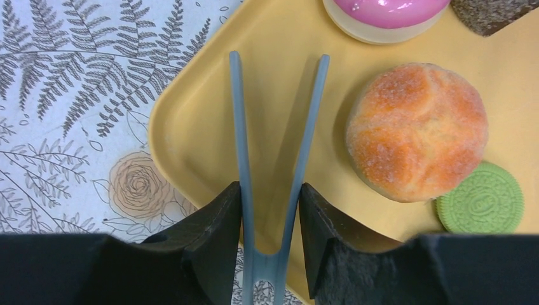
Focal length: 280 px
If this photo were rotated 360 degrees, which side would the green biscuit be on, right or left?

right

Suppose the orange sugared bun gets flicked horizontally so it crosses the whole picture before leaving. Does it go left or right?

left

